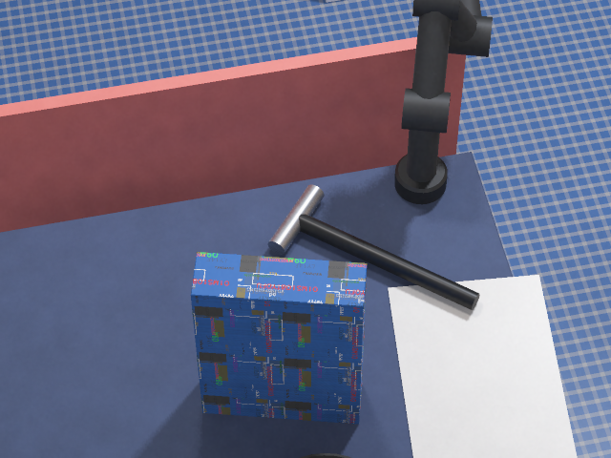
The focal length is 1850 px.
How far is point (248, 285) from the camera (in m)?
2.162
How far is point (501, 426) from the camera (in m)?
2.369
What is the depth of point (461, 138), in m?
3.795
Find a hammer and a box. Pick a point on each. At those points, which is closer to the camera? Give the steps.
Hammer: at (363, 250), depth ≈ 249.9 cm
Box: at (280, 336), depth ≈ 221.4 cm
Compare the depths: 221.4 < 249.9
Closer: box
